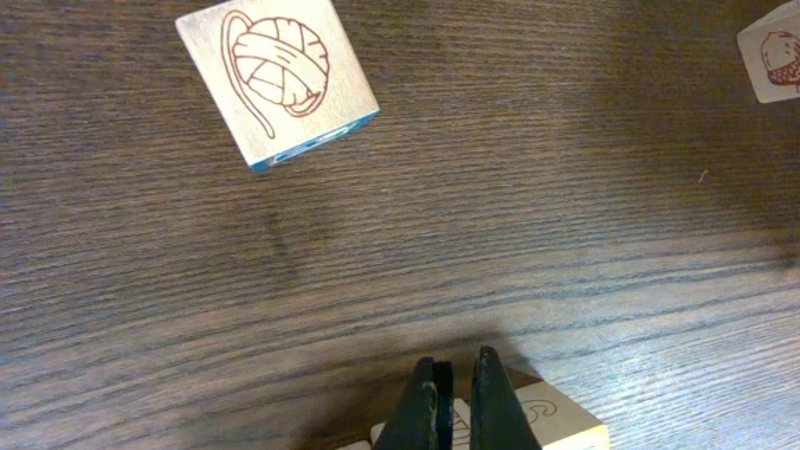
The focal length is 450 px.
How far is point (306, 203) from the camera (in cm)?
12.4
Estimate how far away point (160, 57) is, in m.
0.111
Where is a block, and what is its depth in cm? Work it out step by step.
Position in the image: (267, 40)
Endpoints: (213, 98), (346, 37)
Size in the image = √((346 - 213)² + (98 - 37)²) = 146 px
Physical size ≈ 3.0 cm
Depth = focal length × physical size / size in the image = 450 × 3.0 / 146 = 9.2 cm
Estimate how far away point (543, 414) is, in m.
0.132
